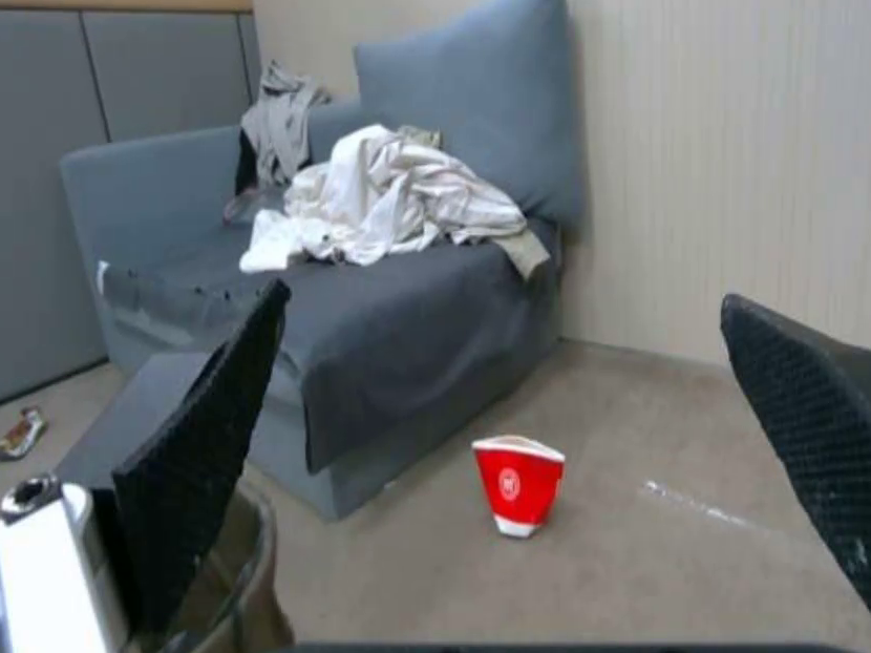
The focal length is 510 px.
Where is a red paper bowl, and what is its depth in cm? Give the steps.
Position in the image: (519, 469)
Opposite edges: (485, 493), (562, 471)
Size in pixels = √((562 − 485)² + (493 − 471)²) = 80 px
Physical size ≈ 12.5 cm
Depth = focal length × physical size / size in pixels = 510 × 12.5 / 80 = 79.7 cm
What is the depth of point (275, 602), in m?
0.436
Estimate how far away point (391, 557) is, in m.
0.805
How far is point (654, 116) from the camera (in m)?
1.117
